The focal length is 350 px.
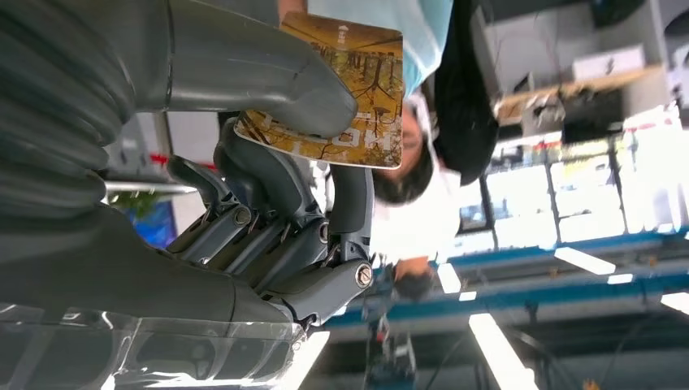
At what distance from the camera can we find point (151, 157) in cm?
138.8
